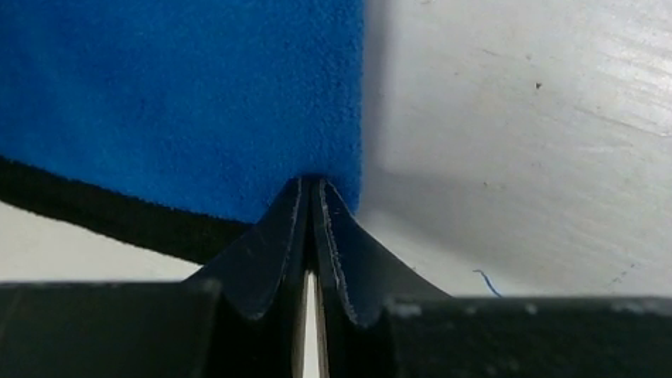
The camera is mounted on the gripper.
- Fingertips to the blue cloth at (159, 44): how far in centimetres? Digits only.
= 6
